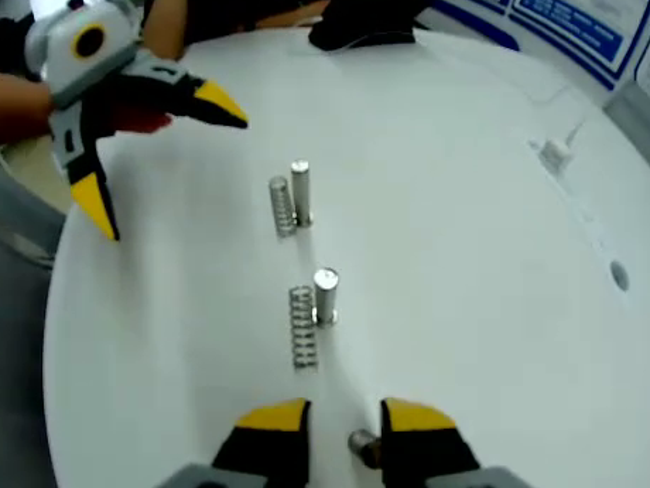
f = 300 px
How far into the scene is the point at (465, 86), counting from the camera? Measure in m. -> 0.399
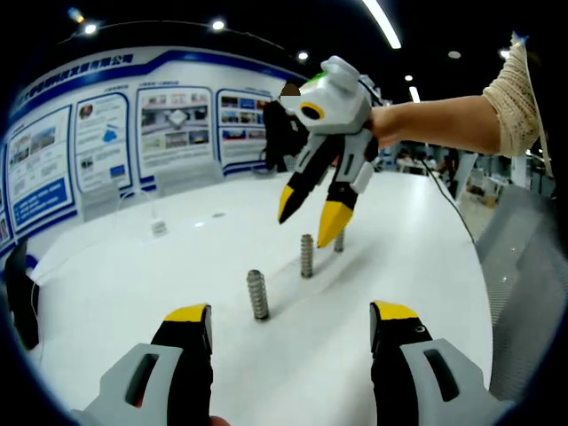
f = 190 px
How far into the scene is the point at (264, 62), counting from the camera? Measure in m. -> 2.114
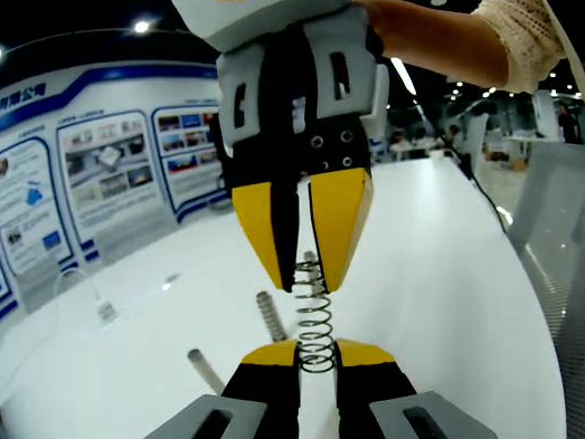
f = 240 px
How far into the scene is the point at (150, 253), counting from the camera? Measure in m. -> 0.747
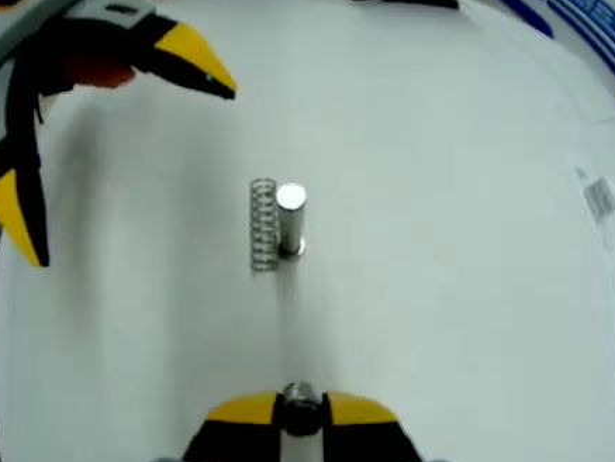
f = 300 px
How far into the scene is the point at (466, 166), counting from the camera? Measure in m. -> 0.204
